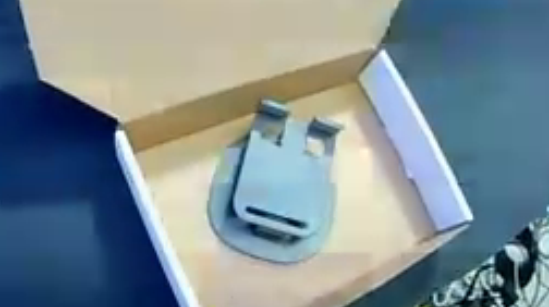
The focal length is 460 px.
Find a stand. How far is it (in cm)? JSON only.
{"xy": [279, 194], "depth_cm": 28.1}
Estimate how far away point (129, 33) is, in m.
0.245
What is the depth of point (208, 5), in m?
0.261
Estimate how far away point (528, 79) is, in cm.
40.6
